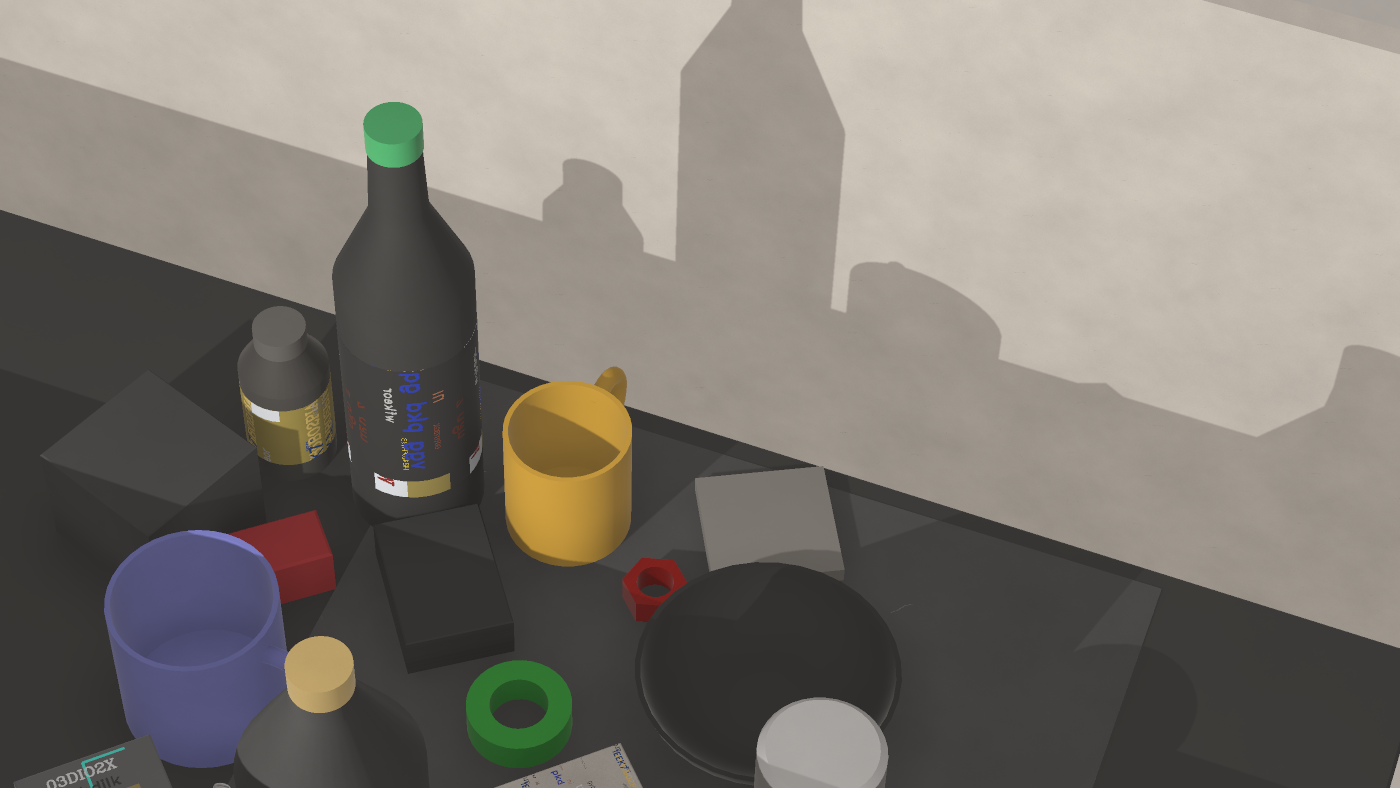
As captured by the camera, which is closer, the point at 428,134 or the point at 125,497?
the point at 125,497

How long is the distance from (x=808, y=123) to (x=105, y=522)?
1.770ft

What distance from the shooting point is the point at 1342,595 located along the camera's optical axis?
87.10 inches

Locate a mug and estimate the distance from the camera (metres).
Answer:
(569, 447), 1.868 metres

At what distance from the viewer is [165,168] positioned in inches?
92.30

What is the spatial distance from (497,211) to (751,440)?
9.95 inches

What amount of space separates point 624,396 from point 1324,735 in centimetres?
43.8

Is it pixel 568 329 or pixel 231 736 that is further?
pixel 568 329

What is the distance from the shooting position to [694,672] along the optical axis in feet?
5.872

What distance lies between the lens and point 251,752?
57.52 inches

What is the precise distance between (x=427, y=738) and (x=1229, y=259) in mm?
602

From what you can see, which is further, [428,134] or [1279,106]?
[428,134]

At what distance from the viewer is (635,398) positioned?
2.341 m

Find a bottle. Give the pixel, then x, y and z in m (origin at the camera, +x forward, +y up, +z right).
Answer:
[407,338], at (1.713, 0.029, -0.154)

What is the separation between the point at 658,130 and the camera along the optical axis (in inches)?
83.45

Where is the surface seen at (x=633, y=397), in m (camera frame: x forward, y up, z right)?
(2.341, -0.003, -0.048)

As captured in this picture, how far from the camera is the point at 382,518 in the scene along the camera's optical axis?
1.842 meters

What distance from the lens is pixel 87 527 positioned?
5.943ft

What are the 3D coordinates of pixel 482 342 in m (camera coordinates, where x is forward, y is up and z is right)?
(2.359, 0.037, -0.158)
